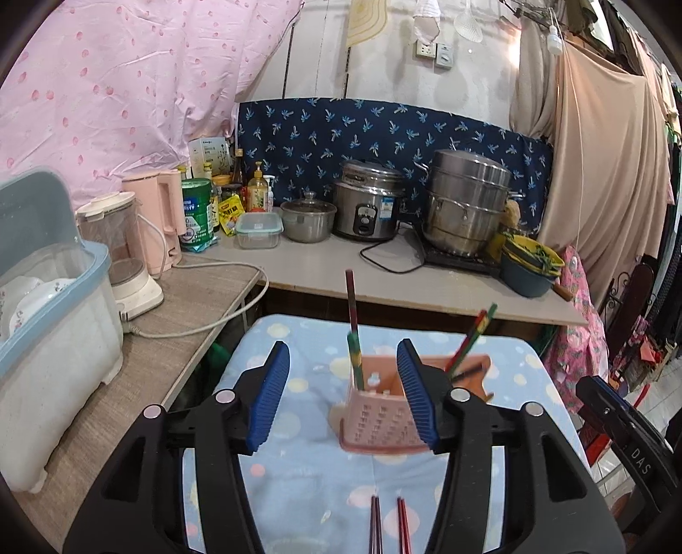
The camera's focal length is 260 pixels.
Ignore everything else; how wide is the rice cooker (centimeters)? No need to be exact. Answer: 23cm.
closer one? the steel steamer pot near (467, 185) / the rice cooker Answer: The steel steamer pot.
what is distance between the steel steamer pot near (467, 185) and the rice cooker near (368, 193)
Answer in centimeters. No need to be exact. Answer: 31cm.
Say the depth of the pink perforated holder. Answer in centimeters. No need to be exact. Answer: 27cm.
